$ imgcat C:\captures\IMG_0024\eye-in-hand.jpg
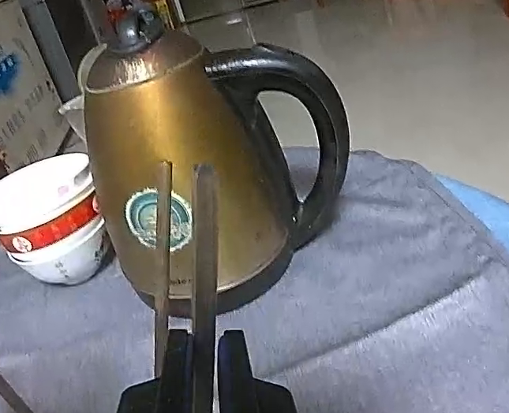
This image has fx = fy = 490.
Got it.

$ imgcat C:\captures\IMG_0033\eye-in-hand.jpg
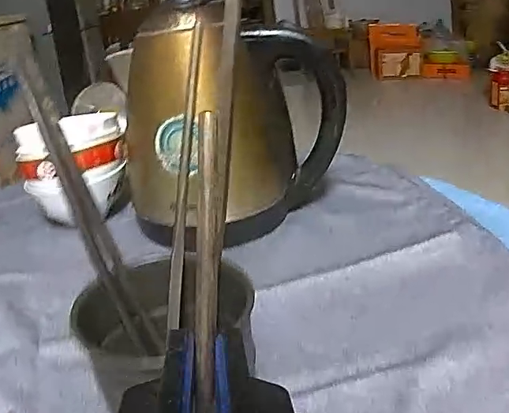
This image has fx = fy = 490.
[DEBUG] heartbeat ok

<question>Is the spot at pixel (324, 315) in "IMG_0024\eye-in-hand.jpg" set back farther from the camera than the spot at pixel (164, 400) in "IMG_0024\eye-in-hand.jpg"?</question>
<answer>Yep</answer>
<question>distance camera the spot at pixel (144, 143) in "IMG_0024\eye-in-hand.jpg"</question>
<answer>0.328m</answer>
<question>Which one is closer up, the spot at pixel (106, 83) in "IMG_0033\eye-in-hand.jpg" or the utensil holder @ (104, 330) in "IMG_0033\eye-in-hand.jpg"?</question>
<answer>The utensil holder @ (104, 330) in "IMG_0033\eye-in-hand.jpg"</answer>
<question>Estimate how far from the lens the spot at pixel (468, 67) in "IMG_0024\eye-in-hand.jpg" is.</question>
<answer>2.173m</answer>
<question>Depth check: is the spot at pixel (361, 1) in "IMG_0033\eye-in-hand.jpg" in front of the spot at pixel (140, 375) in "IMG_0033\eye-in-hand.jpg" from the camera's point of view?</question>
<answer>Nope</answer>
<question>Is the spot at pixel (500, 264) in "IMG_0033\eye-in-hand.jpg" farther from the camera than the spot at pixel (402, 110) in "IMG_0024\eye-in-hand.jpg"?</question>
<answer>Nope</answer>
